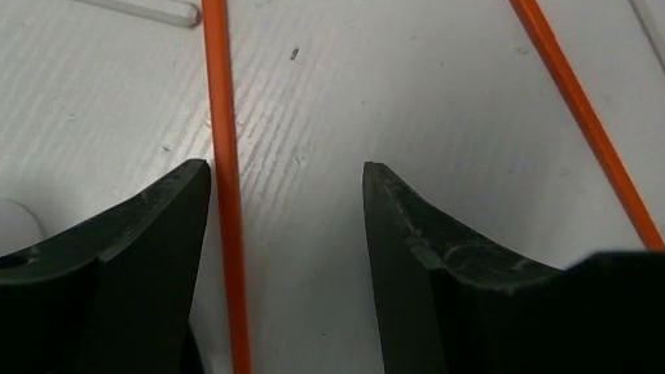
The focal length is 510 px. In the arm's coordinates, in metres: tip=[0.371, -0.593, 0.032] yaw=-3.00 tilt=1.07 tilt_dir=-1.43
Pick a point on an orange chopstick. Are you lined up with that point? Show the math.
Orange chopstick: pixel (575, 95)
Spot straight below the gripper: (285, 175)
Gap right in the image: about 0.090 m
Gap up in the image: about 0.024 m
Image right, in the arm's axes = (cos(yaw), sin(yaw)) = (cos(-3.00), sin(-3.00)) = (-0.990, -0.141)
Image up, in the arm's axes = (-sin(yaw), cos(yaw)) = (0.141, -0.990)
Move = gap right * image right + gap up * image up = 0.090 * (-0.990, -0.141) + 0.024 * (0.141, -0.990) = (-0.086, -0.036) m
New position = tip + move = (0.371, -0.593) + (-0.086, -0.036) = (0.285, -0.629) m
Length of the move = sqrt((-0.086)^2 + (-0.036)^2) = 0.093 m
Lined up (within 0.02 m)? 0.093 >= 0.02, so no
